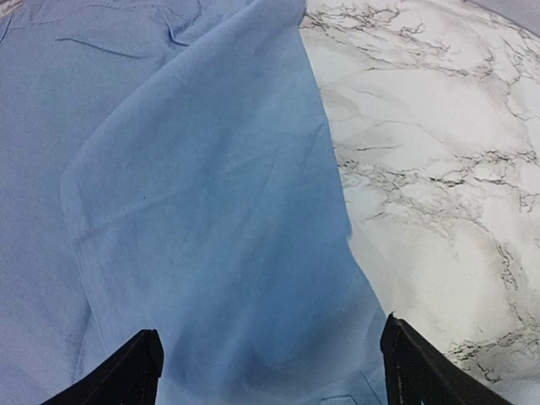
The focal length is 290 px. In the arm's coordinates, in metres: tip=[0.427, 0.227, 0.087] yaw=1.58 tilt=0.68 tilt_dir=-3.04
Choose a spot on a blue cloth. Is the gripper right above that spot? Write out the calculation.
Blue cloth: pixel (173, 204)
Going straight down, the gripper lands at: (274, 313)
Gap right in the image ≈ -0.065 m
Gap up in the image ≈ 0.070 m
Image right, in the arm's axes = (cos(yaw), sin(yaw)) = (cos(1.58), sin(1.58)) = (-0.009, 1.000)
Image up, in the arm's axes = (-sin(yaw), cos(yaw)) = (-1.000, -0.009)
Move = gap right × image right + gap up × image up = -0.065 × (-0.009, 1.000) + 0.070 × (-1.000, -0.009) = (-0.069, -0.066) m
Target = tip + move = (0.427, 0.227) + (-0.069, -0.066) = (0.358, 0.161) m
Length of the move = √((-0.069)² + (-0.066)²) = 0.095 m
Lined up (within 0.02 m)? 0.095 ≥ 0.02, so no
